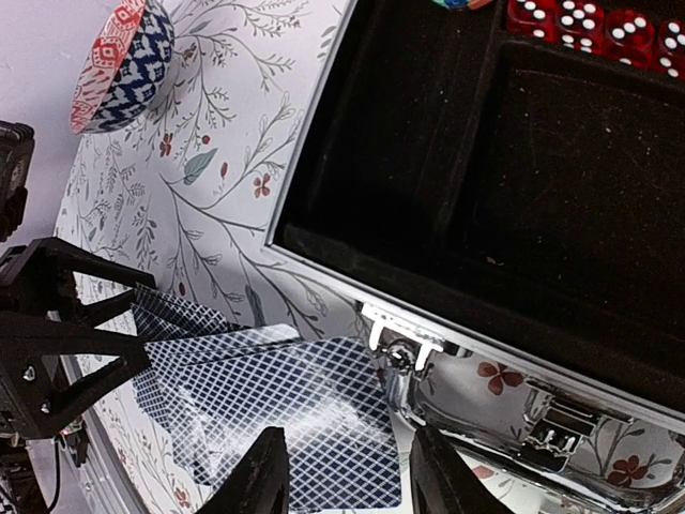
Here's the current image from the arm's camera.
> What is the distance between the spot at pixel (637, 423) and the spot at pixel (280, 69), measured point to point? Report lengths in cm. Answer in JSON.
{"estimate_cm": 21.2}
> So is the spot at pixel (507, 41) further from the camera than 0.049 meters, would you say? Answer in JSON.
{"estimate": true}
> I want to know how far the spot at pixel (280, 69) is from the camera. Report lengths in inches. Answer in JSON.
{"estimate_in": 6.7}
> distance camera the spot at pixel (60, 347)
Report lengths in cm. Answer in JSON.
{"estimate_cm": 12.0}
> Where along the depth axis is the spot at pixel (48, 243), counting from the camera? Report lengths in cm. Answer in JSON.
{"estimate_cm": 17.1}
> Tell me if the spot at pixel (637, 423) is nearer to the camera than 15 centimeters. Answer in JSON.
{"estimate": true}
